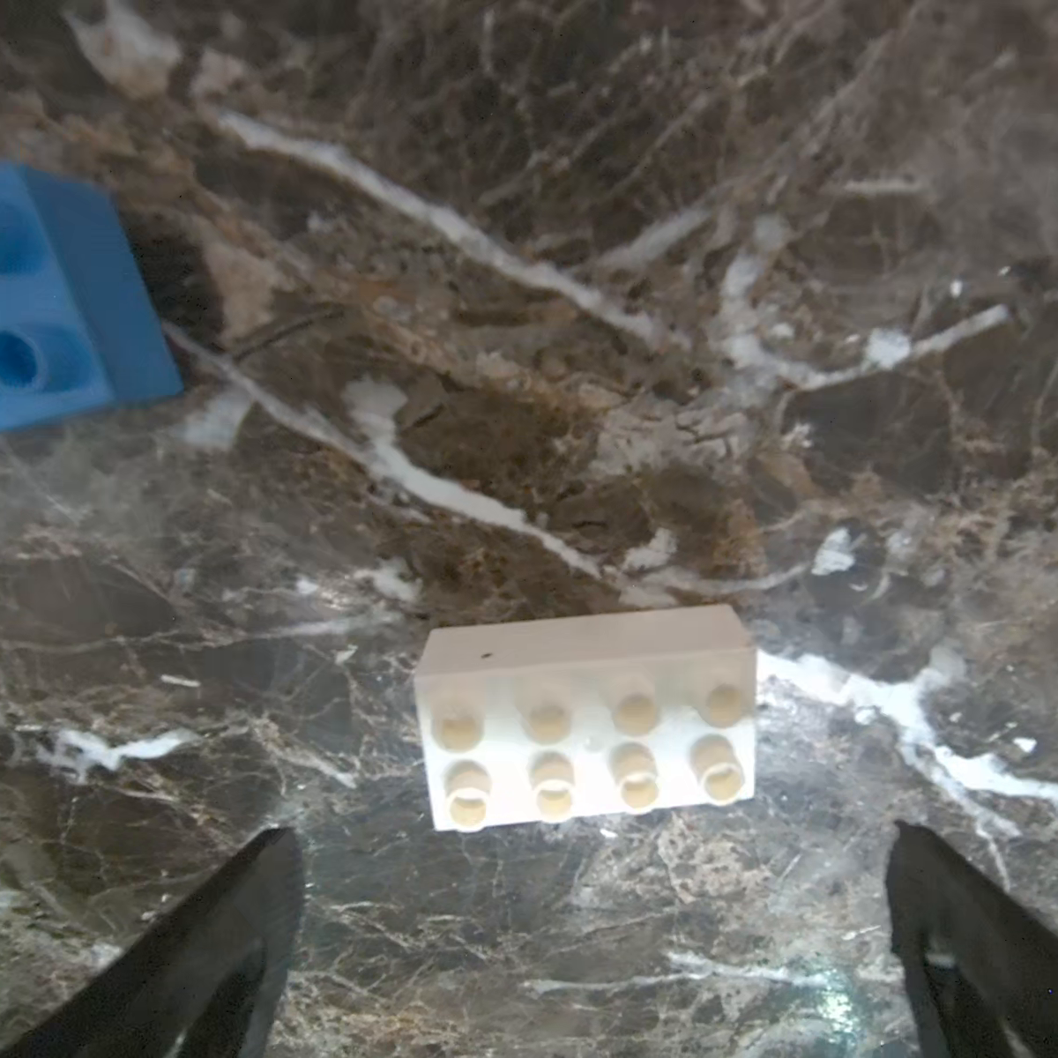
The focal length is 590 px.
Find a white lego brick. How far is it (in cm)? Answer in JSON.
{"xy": [572, 714], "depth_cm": 11.0}
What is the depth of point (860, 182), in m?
0.11
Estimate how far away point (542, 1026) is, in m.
0.16
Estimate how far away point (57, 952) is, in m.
0.14
